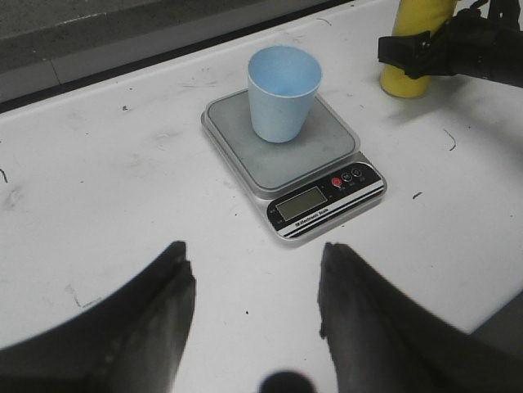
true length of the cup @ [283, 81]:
10 centimeters.
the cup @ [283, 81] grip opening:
6 centimeters.
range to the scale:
44 centimeters.
